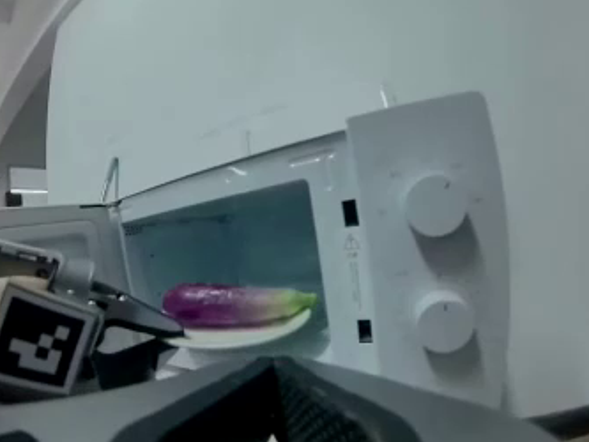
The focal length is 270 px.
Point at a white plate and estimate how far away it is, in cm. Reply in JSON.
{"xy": [209, 340], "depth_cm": 24.3}
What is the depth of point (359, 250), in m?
0.207
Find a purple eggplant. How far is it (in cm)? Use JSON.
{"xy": [197, 304], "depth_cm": 27.5}
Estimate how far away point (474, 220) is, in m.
0.144
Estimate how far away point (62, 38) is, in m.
1.200
